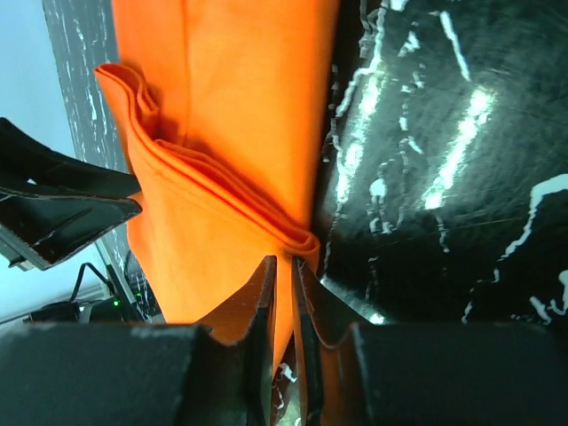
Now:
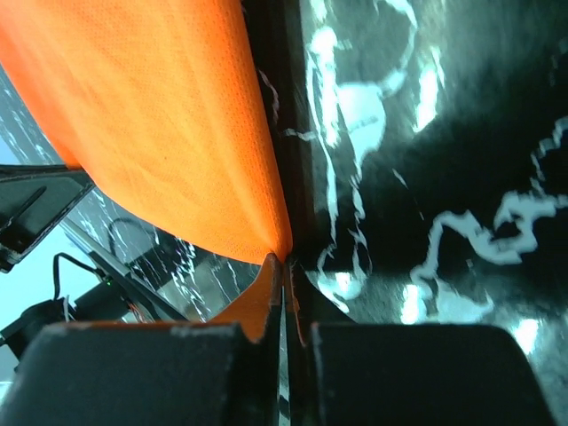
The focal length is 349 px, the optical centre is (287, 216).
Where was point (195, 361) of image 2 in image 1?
on the gripper
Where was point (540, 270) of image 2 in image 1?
out of view
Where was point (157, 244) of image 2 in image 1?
hidden
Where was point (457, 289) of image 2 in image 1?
out of view
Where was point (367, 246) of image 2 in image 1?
moved
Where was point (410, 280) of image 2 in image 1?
out of view
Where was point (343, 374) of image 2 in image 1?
on the gripper
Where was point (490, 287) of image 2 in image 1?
out of view
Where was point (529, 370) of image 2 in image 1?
on the gripper
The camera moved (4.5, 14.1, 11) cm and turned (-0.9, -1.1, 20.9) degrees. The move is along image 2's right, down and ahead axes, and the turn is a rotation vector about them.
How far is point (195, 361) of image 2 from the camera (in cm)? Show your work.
Same point in image 1: it moves with the camera, so can't triangulate
Depth by eye ≈ 3.2 cm
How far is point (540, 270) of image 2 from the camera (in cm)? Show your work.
Same point in image 1: out of view, so can't triangulate
Depth by eye ≈ 7.8 cm
